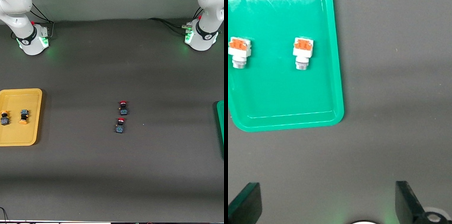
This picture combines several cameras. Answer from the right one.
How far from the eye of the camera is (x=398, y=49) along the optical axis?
499mm

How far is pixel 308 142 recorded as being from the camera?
59.5cm

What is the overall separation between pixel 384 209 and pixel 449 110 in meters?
0.35

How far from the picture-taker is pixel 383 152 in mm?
601

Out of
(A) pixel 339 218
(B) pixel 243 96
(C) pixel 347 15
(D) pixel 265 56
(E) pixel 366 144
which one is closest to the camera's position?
(C) pixel 347 15

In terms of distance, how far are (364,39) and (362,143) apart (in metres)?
0.26

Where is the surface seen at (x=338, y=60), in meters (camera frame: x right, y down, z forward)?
(-0.003, -0.110, 0.491)

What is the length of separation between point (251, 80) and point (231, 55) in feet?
0.23

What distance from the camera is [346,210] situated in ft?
2.24

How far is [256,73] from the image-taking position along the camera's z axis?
0.53 meters

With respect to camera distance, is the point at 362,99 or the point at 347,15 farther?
the point at 362,99

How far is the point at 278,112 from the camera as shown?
565mm

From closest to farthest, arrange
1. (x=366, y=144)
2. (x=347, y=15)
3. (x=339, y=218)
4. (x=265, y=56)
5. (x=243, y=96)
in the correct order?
(x=347, y=15)
(x=265, y=56)
(x=243, y=96)
(x=366, y=144)
(x=339, y=218)

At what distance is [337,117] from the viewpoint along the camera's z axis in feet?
1.77

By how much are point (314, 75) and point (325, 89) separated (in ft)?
0.14

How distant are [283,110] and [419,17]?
1.210 feet

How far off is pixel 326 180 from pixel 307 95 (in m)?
0.25

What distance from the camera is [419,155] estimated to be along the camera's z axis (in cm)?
60.1

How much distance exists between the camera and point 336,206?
677mm

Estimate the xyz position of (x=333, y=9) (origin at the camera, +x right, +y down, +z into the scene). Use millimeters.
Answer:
(-12, -200, 448)

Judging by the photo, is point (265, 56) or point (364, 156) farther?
point (364, 156)

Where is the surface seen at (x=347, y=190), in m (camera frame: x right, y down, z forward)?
(0.021, 0.221, 0.653)

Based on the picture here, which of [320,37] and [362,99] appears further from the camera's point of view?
[362,99]
